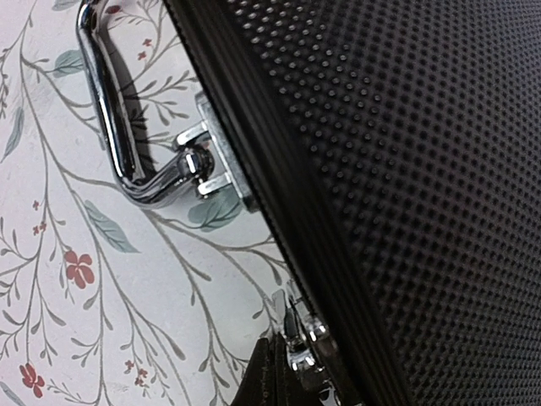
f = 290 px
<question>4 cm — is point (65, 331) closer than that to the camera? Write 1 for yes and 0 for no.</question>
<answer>0</answer>
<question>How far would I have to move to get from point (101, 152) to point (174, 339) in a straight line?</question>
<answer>Approx. 7.5 cm</answer>
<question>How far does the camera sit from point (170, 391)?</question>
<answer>Approx. 9.2 cm</answer>
